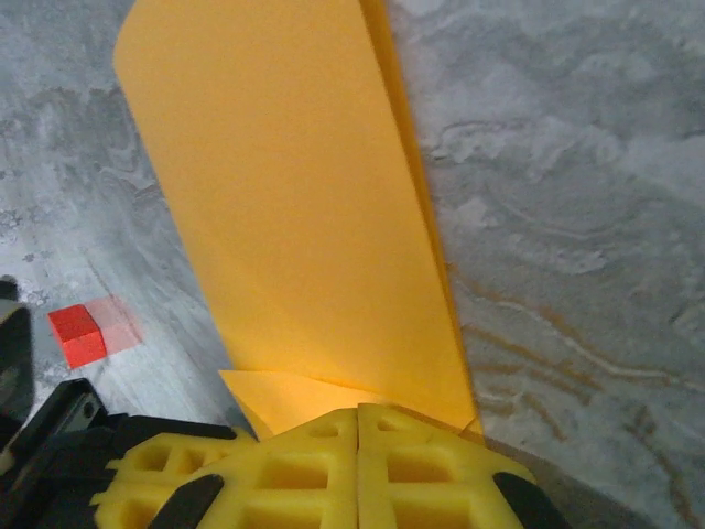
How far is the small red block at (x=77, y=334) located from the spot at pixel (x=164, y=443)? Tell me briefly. 0.288 metres
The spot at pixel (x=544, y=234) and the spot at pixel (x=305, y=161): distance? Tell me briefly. Around 0.050 metres, point to point.
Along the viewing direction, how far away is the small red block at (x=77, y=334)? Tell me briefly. About 0.370 metres from the camera.
